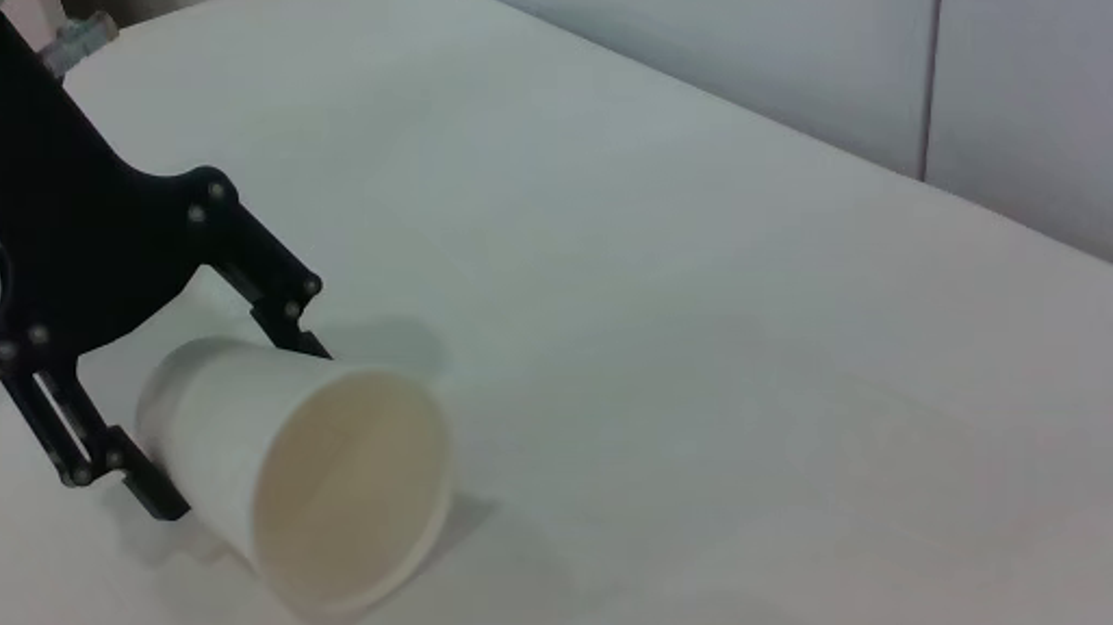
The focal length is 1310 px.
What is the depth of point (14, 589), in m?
0.41
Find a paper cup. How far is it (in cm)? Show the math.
Pixel: (315, 461)
Edge pixels: (200, 341), (420, 561)
Size in pixels = √((420 − 200)² + (561 − 341)²) = 311 px
Real size ≈ 9.4 cm
Depth = focal length × real size ÷ size in pixels = 1310 × 9.4 ÷ 311 = 39.6 cm
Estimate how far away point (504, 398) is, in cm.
45.7
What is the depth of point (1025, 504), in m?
0.39
